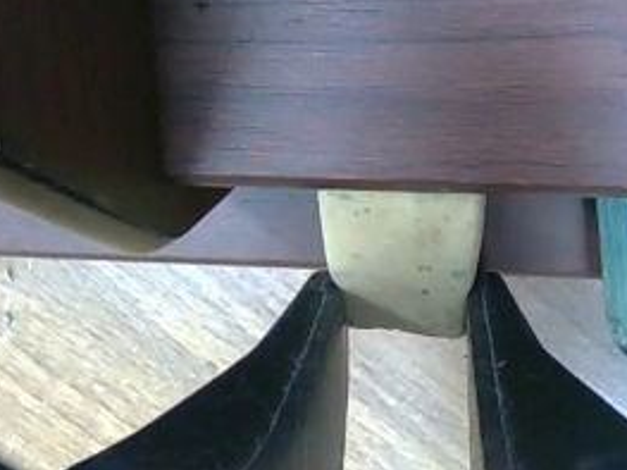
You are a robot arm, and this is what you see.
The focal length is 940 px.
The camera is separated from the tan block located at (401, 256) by 0.131 metres.
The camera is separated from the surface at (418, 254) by 0.130 metres.
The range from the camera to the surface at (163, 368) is 0.220 metres.
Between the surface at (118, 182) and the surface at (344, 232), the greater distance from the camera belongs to the surface at (344, 232).
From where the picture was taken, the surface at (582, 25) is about 0.098 metres away.
